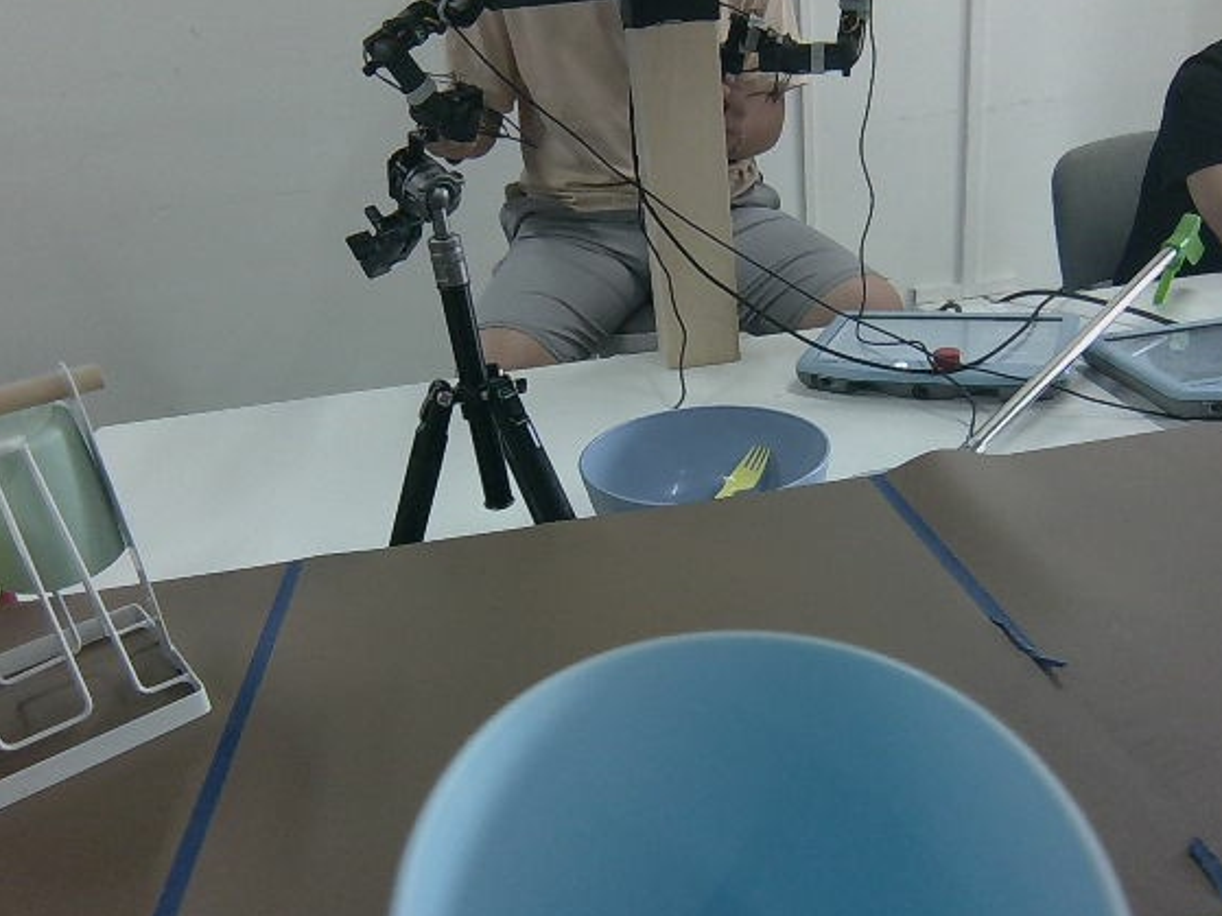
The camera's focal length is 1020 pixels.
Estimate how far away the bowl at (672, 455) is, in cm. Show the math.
Real size ≈ 19.7 cm
Edges: (580, 470), (824, 435)
Size in the image = √((824 − 580)² + (470 − 435)²) = 246 px
Distance = focal length × real size / size in the image = 1020 × 19.7 / 246 = 81.7 cm
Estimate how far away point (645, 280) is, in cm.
160.3
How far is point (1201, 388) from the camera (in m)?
0.99
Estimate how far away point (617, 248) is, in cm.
157.5
